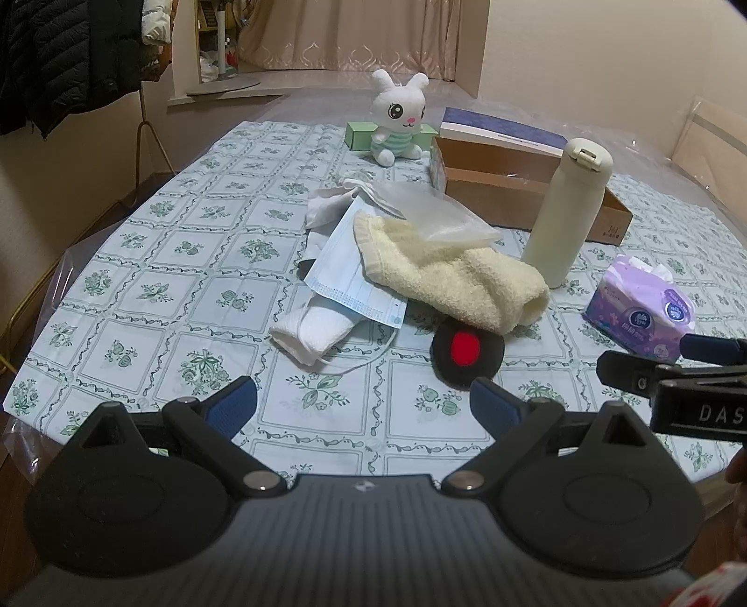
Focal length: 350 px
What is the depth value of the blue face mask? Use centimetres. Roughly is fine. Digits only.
31

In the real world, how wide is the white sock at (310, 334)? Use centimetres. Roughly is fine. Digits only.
6

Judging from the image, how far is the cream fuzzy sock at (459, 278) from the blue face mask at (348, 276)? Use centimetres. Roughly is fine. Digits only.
10

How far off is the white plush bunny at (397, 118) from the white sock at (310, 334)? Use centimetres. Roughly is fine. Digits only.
46

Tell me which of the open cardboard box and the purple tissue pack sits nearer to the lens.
purple tissue pack

